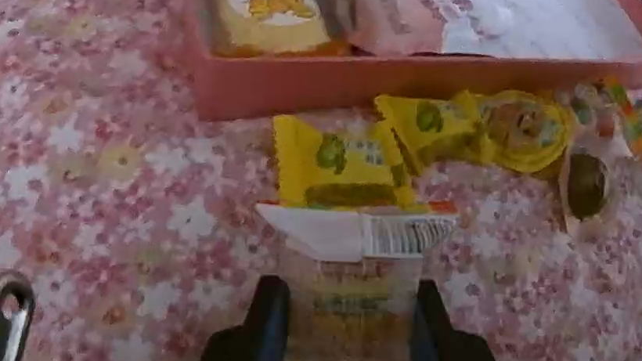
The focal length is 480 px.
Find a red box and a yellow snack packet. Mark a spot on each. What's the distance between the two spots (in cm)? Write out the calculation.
Red box: at (229, 88), depth ≈ 14.8 cm
Yellow snack packet: at (325, 169), depth ≈ 15.0 cm
Gap across the image ≈ 4.0 cm
Depth gap = 15.0 − 14.8 = 0.2 cm
Total distance = √(gap across the image² + depth gap²) = √(4.0² + 0.2²) = 4.0 cm
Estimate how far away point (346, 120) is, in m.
0.18
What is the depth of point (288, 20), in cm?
16.5
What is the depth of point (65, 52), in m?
0.15
